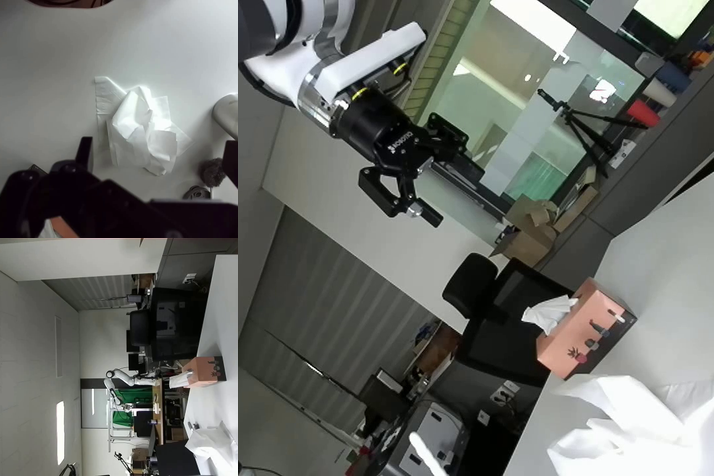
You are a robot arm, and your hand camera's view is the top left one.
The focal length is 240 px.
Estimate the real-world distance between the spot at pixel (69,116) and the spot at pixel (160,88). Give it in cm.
~25.1 centimetres
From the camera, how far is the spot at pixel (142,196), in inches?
~30.5 inches
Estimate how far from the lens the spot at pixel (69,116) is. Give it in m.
~0.651 metres
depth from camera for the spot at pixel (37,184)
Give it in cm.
~10.2 centimetres
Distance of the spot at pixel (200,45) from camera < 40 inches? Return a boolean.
true
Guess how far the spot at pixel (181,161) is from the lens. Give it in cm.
~72.9 centimetres
